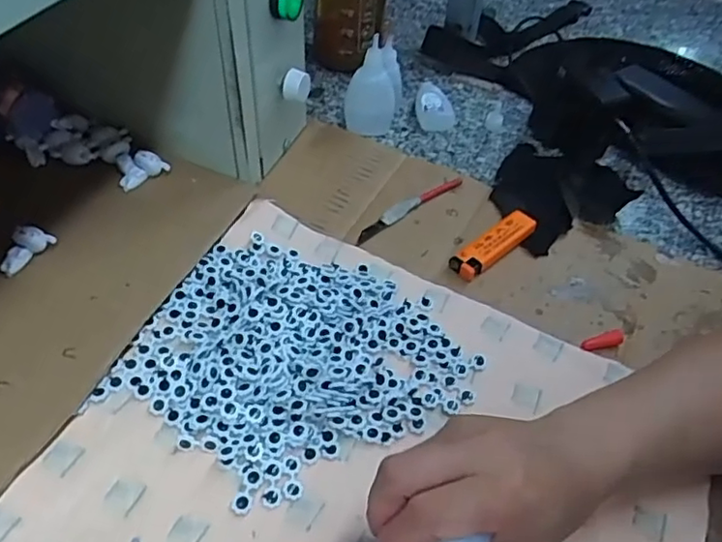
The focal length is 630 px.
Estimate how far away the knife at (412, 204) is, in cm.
52.7
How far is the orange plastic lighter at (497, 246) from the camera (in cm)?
49.6
